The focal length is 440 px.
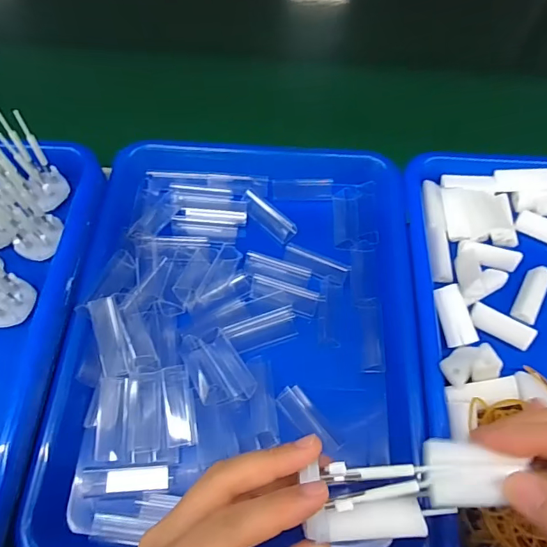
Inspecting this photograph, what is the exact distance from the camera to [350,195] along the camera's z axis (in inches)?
15.28

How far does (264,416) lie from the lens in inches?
11.64

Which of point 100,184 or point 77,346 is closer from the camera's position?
point 77,346

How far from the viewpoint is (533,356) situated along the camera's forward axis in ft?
1.05

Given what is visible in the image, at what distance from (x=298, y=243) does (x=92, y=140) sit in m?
0.34

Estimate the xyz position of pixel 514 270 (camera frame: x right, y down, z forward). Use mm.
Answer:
(194, -2, 353)

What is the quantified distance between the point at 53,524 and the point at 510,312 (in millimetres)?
350

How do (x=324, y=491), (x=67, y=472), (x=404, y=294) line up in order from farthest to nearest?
1. (x=404, y=294)
2. (x=67, y=472)
3. (x=324, y=491)

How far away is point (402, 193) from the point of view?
37.1 cm

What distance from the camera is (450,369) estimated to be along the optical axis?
0.938ft

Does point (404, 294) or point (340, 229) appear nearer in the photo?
point (404, 294)

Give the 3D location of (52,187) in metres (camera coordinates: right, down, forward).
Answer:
(-0.180, -0.069, 0.363)

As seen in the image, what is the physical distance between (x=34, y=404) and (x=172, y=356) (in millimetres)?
92

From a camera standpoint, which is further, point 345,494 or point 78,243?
point 78,243

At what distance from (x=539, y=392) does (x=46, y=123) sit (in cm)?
54.0

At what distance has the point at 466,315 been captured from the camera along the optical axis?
12.58 inches

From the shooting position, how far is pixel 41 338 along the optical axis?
0.959 ft

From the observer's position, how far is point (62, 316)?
1.016 ft

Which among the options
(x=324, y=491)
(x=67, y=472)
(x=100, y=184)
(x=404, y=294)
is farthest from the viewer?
(x=100, y=184)

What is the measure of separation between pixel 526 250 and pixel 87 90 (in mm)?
511

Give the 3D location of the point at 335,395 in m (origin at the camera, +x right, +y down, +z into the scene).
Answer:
(0.045, 0.089, 0.312)

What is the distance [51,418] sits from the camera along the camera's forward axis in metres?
0.28

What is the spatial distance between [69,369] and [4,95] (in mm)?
323
